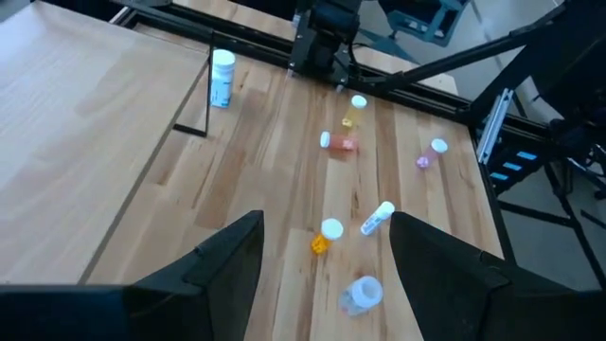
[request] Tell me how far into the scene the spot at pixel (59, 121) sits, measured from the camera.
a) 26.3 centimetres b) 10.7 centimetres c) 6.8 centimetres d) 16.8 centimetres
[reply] a
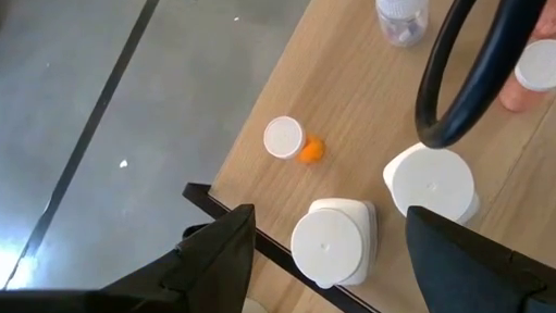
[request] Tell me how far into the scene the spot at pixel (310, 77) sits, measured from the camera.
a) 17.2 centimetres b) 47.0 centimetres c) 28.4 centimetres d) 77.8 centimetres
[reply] c
